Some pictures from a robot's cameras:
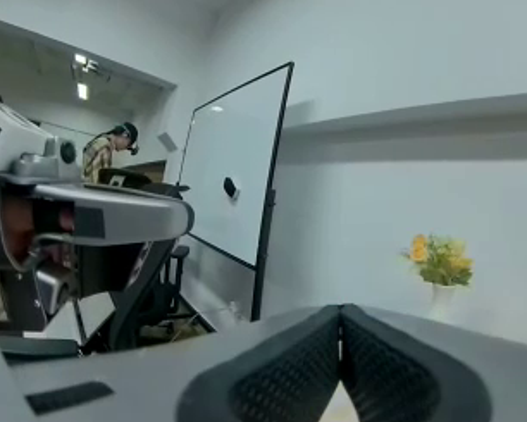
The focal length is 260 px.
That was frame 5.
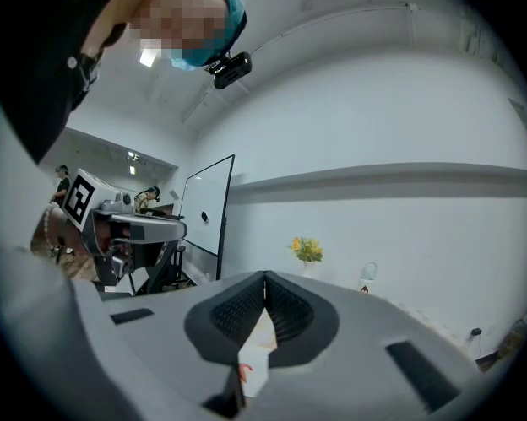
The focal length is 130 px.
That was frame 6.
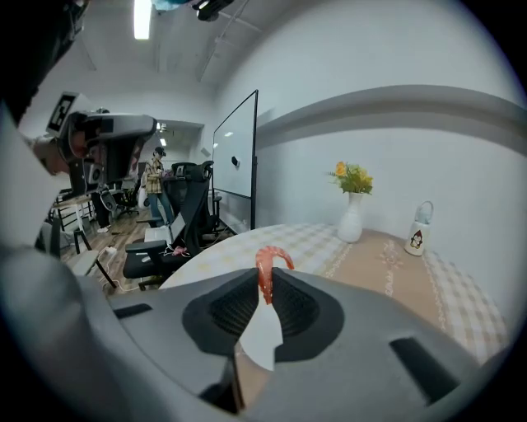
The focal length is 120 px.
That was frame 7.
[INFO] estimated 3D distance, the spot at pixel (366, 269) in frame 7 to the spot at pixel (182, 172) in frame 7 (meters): 1.44
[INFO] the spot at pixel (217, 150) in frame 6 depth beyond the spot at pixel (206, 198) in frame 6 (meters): 0.44
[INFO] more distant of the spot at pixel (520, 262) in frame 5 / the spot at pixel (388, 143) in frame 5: spot at pixel (388, 143) in frame 5
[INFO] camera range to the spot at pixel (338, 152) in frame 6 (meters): 0.69
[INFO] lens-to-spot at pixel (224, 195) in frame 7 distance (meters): 2.31
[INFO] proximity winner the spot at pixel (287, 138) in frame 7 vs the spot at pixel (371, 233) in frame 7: spot at pixel (371, 233) in frame 7
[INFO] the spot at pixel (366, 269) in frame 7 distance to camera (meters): 0.28
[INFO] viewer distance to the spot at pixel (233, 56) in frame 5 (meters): 2.20
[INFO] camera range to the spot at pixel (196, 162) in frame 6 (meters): 2.19
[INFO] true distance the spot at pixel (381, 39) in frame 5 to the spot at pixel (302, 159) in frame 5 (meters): 0.76
